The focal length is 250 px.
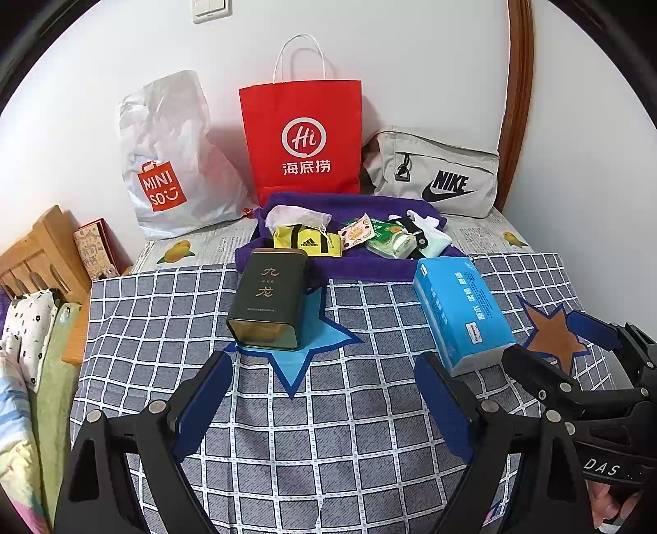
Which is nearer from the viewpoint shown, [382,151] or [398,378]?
[398,378]

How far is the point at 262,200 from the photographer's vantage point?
523 millimetres

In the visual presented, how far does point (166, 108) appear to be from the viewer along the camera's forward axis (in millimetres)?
271

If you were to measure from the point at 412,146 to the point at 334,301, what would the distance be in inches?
14.90

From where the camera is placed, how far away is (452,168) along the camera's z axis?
1.513ft

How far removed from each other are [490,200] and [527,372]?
1.890 ft

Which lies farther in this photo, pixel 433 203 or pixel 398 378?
pixel 433 203

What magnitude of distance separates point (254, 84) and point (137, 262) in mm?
468

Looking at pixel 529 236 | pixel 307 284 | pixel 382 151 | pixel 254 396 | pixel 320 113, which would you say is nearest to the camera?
pixel 254 396

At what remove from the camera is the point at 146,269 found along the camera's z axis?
407mm

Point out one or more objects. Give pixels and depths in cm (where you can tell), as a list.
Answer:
- blue tissue pack (460, 308): 26.9 cm
- red paper bag (304, 135): 42.1 cm
- wooden headboard (37, 254)
- dark green tin (269, 302): 27.5 cm
- purple towel (370, 269): 36.2 cm
- white Miniso bag (168, 164): 33.6 cm

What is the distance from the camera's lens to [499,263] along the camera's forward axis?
389 mm

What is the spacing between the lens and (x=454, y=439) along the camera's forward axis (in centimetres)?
6.6

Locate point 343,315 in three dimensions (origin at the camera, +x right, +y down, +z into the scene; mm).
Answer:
(25, 40, 333)

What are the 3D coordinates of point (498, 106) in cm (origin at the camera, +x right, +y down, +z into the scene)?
(51.6, -53.0, 46.5)

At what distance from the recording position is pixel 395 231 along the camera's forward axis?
15.31 inches

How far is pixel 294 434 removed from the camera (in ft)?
0.750

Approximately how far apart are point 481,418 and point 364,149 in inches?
24.05
